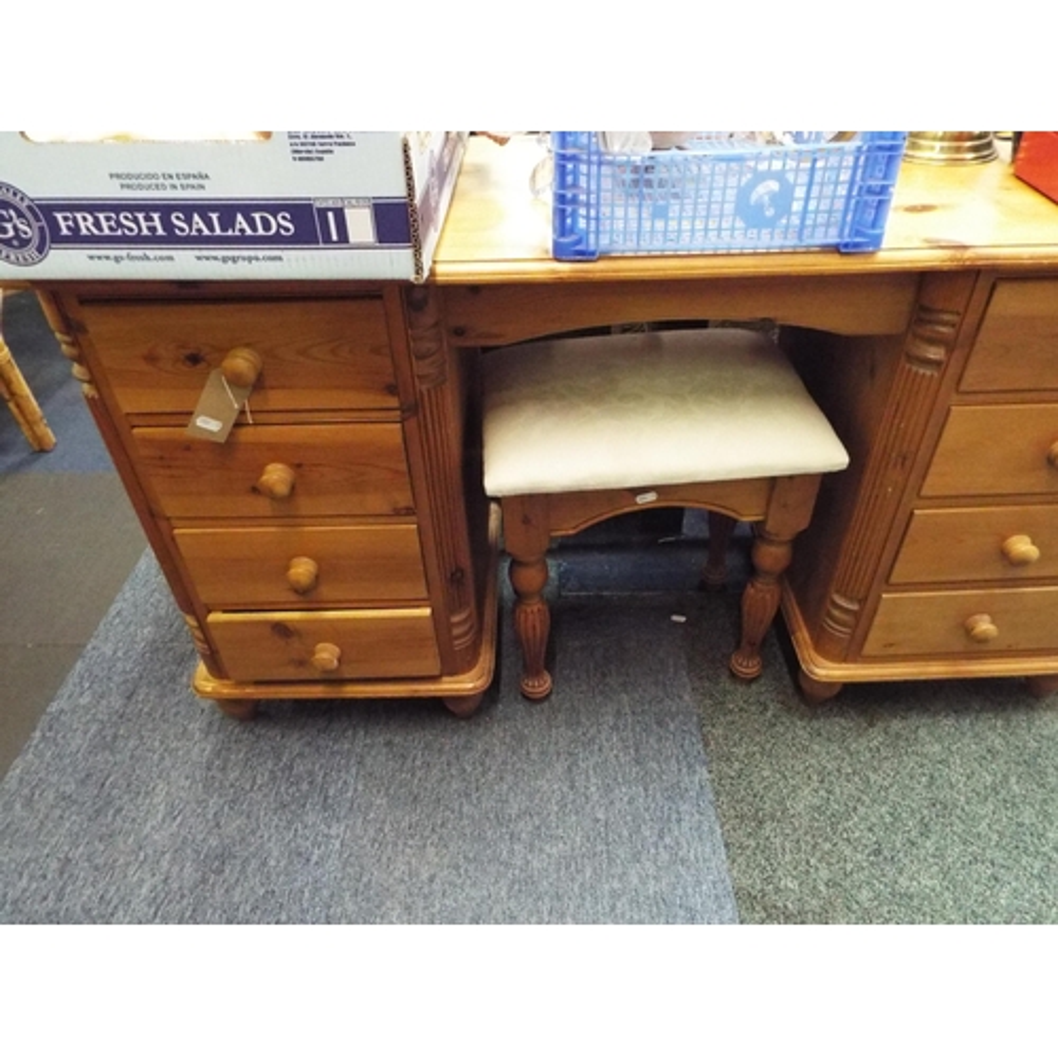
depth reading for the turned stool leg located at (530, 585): 1.59m
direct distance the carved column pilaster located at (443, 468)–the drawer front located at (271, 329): 0.29m
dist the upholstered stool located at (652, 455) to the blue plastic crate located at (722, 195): 0.35m
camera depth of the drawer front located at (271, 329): 1.28m
